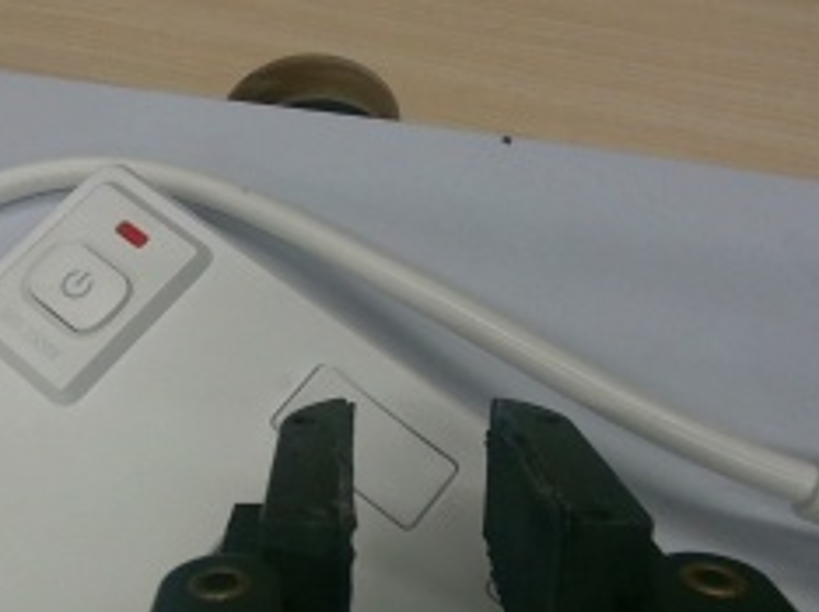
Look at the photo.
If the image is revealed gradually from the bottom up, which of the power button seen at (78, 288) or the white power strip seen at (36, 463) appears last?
The power button
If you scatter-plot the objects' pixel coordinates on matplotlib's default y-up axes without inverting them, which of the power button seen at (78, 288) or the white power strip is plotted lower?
The power button
